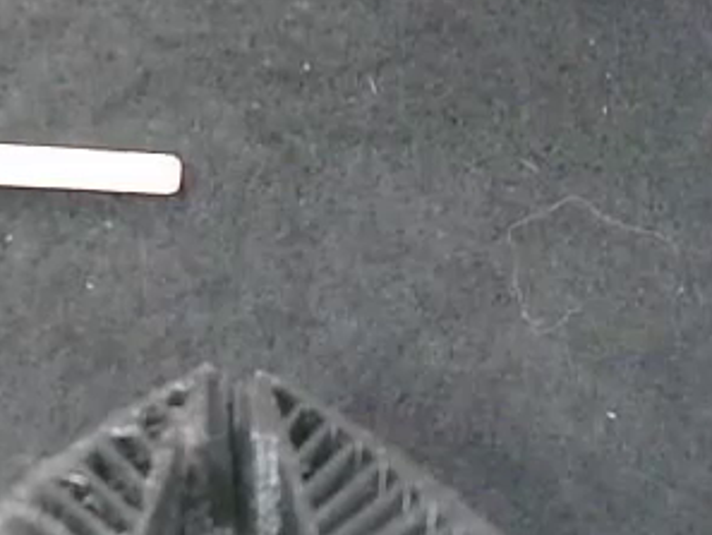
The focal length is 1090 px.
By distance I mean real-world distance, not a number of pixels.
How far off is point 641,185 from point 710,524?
5.4 cm

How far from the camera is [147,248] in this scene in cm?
15.9

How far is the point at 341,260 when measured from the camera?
6.51 inches

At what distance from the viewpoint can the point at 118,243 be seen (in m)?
0.158

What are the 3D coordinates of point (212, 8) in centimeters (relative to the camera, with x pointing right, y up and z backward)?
(-2.3, 4.1, -17.0)

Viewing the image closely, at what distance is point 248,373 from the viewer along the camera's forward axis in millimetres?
159

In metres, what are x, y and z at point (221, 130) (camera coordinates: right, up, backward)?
(-0.021, 0.021, -0.166)

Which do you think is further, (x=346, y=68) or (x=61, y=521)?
(x=346, y=68)

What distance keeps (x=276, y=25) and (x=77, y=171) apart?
39mm

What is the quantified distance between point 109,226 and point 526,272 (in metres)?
0.065

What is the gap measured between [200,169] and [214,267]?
1.5 centimetres

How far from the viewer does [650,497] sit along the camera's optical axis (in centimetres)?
16.8

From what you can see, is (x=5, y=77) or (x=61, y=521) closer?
(x=61, y=521)

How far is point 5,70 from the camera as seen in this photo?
0.160 m

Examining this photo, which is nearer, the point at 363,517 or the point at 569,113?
the point at 363,517

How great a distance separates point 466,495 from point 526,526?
0.010 m

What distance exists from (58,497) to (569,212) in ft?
0.323

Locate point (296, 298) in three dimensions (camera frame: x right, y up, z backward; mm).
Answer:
(-9, -5, -163)

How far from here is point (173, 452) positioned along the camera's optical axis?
0.117 metres

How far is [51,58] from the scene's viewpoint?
16.2 centimetres

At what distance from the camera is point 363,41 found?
174mm
